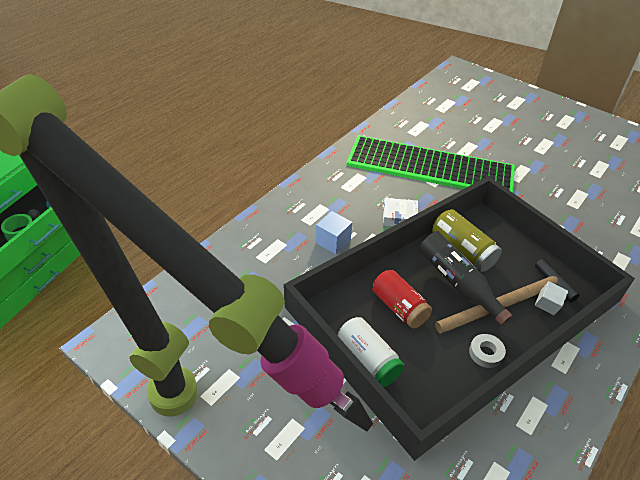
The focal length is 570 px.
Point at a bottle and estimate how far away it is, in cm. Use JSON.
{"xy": [462, 275], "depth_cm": 115.6}
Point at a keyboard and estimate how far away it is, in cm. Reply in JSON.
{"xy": [427, 164], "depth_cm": 150.5}
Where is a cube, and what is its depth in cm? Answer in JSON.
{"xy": [551, 298], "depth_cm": 114.8}
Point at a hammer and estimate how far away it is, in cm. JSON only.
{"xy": [511, 298], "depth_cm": 118.2}
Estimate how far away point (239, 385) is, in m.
1.057
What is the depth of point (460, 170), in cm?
149.1
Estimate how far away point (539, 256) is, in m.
1.300
